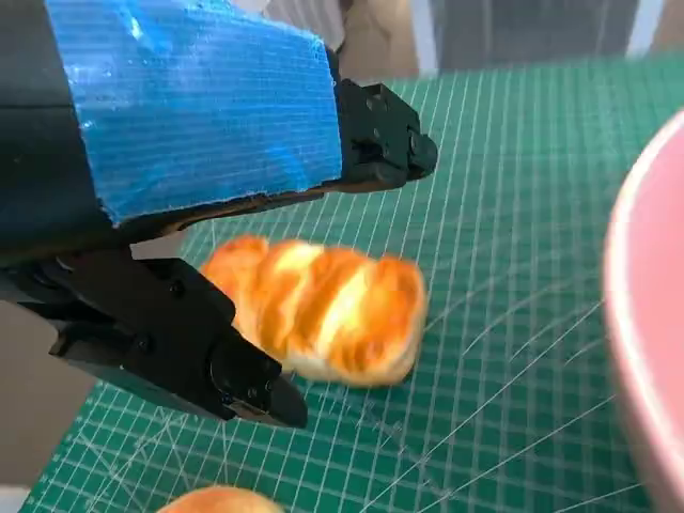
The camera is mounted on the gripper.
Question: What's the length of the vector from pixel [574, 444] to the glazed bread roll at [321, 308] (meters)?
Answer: 0.107

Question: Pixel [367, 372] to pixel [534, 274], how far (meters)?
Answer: 0.096

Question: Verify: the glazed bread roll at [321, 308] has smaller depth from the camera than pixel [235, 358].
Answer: No

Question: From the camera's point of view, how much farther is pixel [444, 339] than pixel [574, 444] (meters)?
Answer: 0.039

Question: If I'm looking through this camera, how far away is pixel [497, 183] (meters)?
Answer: 0.239

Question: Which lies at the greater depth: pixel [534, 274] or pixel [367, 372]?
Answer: pixel [534, 274]

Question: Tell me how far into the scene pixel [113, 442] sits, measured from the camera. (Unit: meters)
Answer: 0.206

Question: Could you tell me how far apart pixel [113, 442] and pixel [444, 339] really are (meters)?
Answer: 0.170

